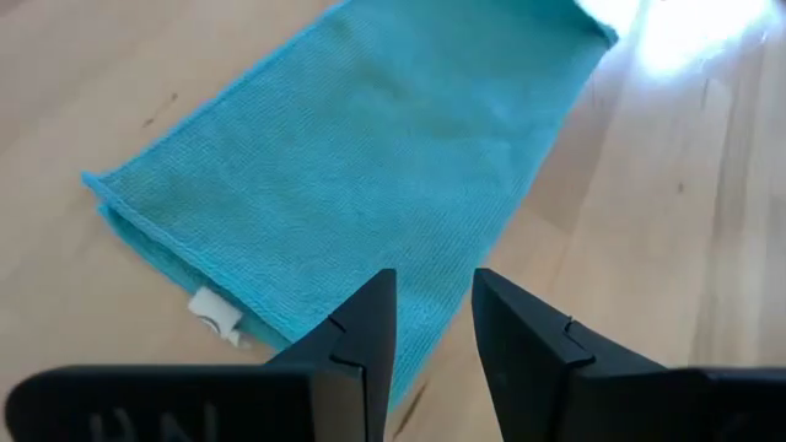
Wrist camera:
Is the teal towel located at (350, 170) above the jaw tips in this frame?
yes
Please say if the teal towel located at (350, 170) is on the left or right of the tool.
left
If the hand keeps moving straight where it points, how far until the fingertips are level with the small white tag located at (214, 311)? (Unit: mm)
43
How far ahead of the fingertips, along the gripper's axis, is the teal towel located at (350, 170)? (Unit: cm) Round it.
10
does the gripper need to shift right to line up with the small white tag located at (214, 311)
no
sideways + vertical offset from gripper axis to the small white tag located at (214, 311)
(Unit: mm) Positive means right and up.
(-85, -33)
